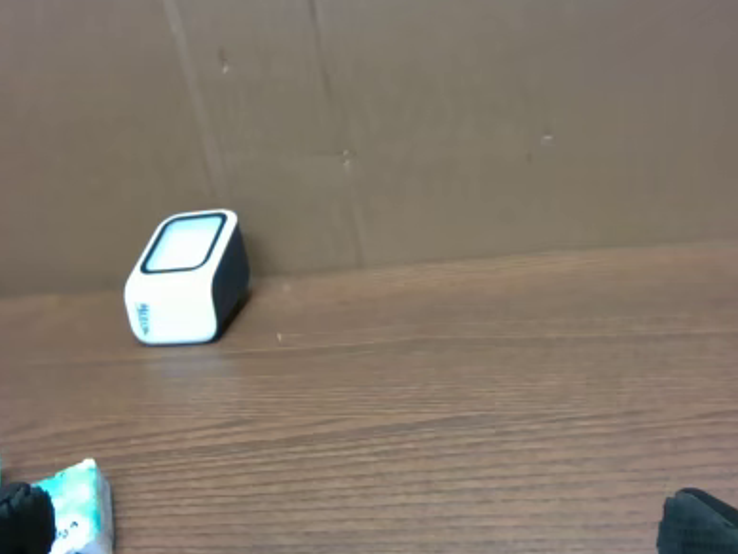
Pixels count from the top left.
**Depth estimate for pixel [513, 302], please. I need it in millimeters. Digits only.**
530

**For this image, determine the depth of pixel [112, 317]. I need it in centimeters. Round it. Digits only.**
66

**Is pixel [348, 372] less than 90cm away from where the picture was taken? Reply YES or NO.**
YES

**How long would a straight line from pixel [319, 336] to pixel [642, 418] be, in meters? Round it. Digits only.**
0.27

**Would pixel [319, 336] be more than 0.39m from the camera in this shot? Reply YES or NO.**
YES

